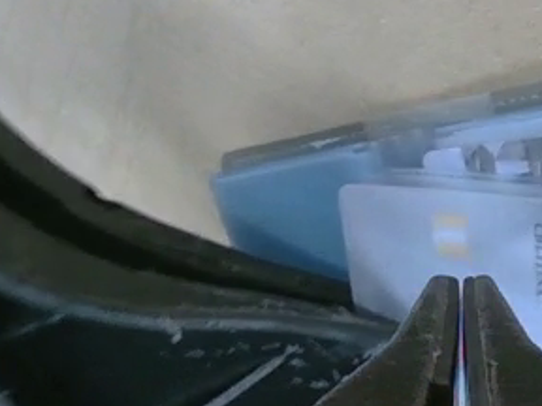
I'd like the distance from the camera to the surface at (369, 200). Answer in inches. 7.7
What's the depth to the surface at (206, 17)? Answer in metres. 0.258
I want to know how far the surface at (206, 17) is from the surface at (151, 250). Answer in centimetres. 9.6
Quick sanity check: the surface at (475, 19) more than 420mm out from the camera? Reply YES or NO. NO
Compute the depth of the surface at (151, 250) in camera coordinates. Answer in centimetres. 18.9
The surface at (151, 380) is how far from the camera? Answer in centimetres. 18.2
